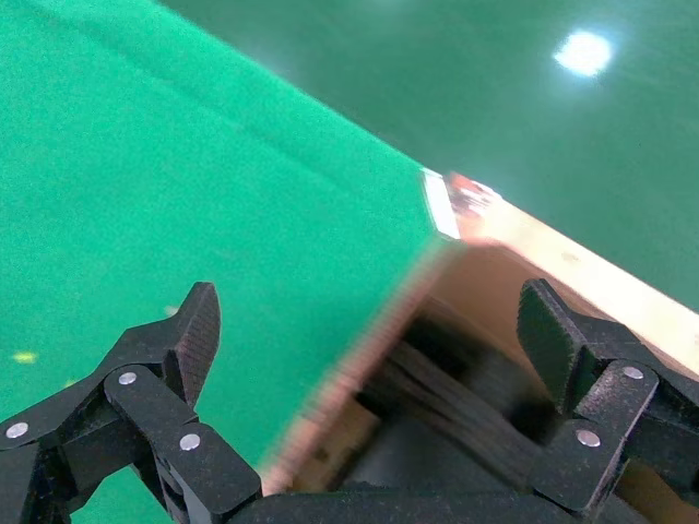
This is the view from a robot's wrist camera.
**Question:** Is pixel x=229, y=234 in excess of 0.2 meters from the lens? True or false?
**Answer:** True.

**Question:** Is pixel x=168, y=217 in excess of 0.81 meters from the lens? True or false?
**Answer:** False.

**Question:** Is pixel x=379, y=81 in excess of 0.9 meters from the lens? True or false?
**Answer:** False.

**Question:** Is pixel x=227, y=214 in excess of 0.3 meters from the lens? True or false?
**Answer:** True.

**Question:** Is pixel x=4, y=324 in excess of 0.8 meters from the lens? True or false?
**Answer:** False.

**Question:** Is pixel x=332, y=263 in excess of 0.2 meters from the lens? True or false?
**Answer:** True.

